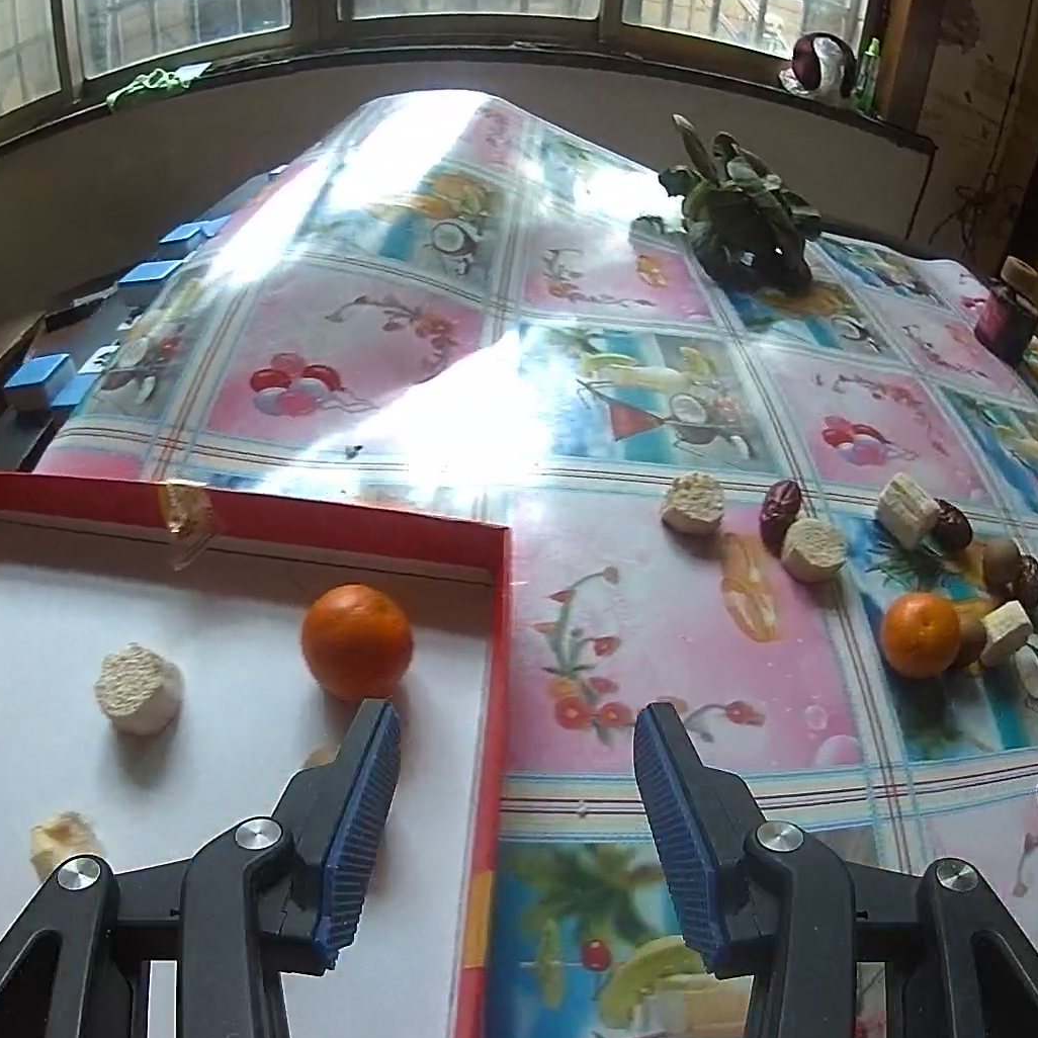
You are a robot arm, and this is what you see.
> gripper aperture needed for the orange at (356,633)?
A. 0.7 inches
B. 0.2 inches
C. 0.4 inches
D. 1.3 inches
D
